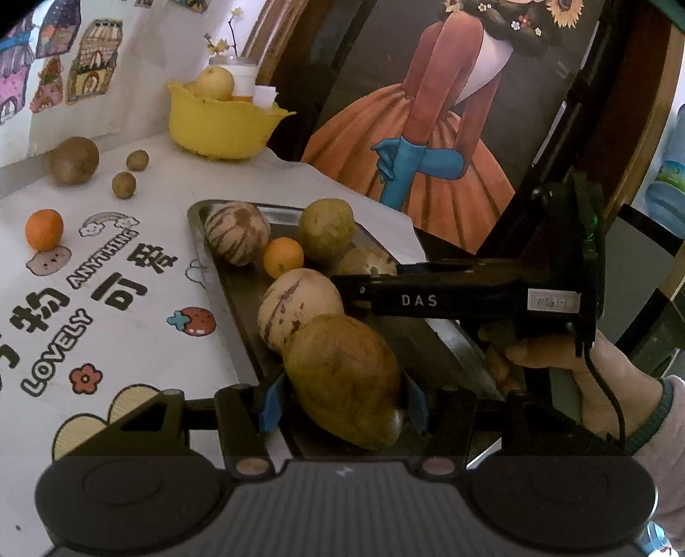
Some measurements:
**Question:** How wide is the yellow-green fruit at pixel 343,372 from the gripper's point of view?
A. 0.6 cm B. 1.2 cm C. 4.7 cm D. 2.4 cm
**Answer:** C

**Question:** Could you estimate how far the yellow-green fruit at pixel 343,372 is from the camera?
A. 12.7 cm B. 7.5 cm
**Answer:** A

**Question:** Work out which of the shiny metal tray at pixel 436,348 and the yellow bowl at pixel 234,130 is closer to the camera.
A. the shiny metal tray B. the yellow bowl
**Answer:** A

